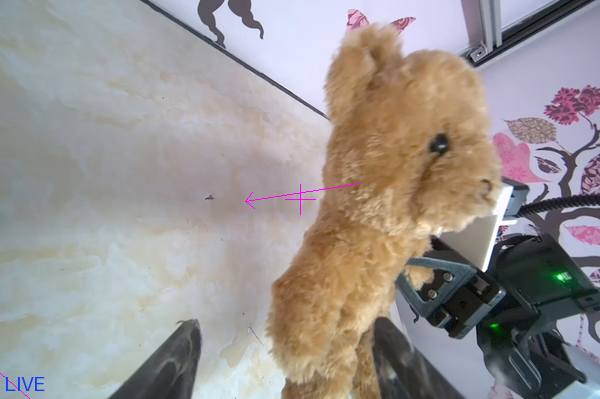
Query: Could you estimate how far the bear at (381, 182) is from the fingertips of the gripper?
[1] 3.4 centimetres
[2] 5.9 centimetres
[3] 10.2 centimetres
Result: [3]
